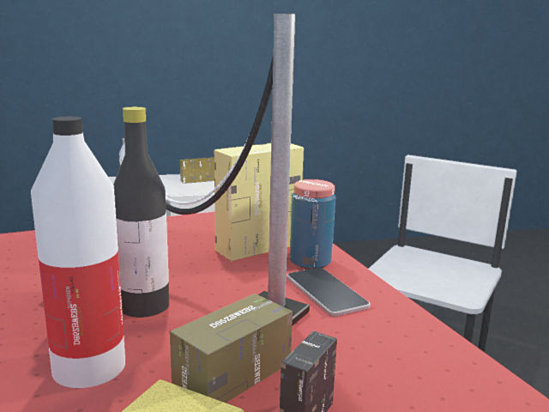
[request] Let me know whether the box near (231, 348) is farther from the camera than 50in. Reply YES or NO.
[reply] NO
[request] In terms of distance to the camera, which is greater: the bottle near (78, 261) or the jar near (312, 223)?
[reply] The jar
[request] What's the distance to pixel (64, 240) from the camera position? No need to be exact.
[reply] 23in
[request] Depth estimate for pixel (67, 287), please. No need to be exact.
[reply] 24in
